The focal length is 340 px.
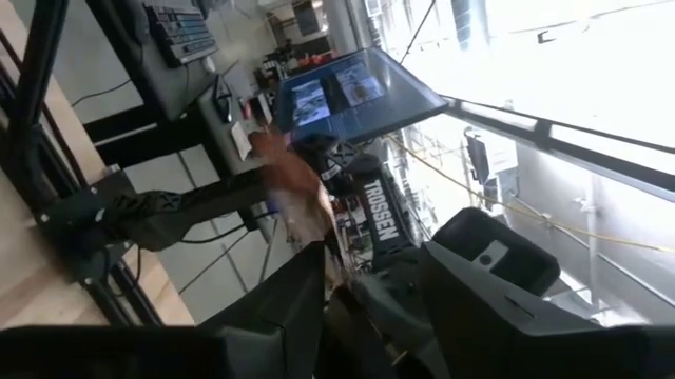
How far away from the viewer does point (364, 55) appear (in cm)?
125.9

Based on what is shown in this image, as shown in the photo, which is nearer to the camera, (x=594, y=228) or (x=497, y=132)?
(x=497, y=132)

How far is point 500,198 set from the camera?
417.7 cm

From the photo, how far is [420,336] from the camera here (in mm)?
152

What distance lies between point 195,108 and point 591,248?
3672mm

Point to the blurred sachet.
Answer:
(304, 205)

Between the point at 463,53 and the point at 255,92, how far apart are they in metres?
3.20

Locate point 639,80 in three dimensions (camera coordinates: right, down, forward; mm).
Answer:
(2002, -744, 2244)

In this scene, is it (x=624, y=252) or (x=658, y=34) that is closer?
(x=658, y=34)

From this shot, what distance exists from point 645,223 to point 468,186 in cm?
195.1

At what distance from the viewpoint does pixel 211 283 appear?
2.67m

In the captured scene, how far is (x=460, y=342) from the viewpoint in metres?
0.08

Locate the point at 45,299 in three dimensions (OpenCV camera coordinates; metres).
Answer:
(-0.387, 0.142, 0.446)

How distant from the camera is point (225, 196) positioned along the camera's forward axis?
0.48 meters

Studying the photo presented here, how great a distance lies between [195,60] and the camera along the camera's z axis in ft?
3.29

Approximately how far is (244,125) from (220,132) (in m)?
0.19

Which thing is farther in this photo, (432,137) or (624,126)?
(432,137)

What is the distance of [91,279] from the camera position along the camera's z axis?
492mm
